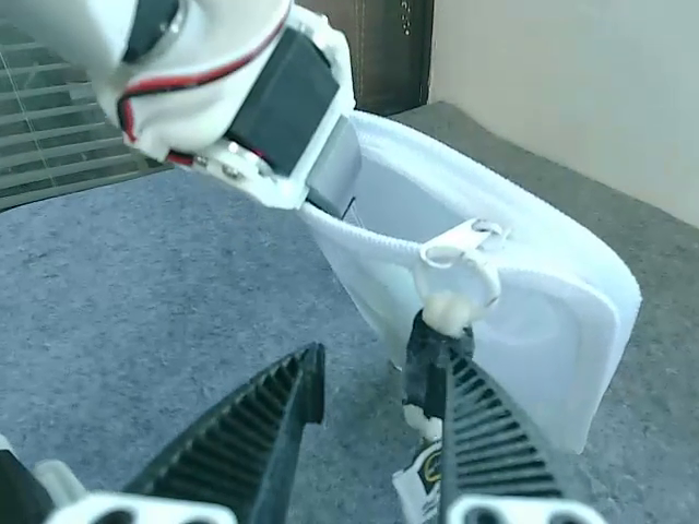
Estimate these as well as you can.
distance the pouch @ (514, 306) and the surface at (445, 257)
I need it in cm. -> Approximately 3.3 cm
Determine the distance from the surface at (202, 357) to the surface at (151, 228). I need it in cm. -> Approximately 19.8 cm
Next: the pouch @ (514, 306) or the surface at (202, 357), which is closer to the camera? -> The pouch @ (514, 306)
